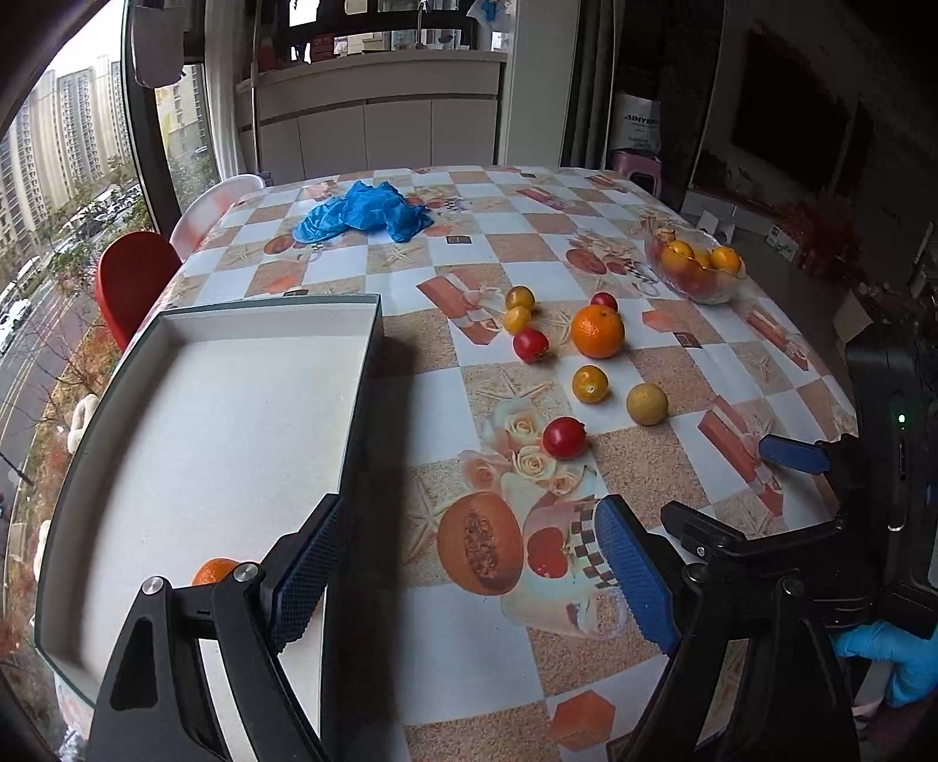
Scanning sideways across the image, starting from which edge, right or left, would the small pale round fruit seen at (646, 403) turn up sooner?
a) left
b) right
b)
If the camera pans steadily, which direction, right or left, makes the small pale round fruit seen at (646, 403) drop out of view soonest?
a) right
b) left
b)
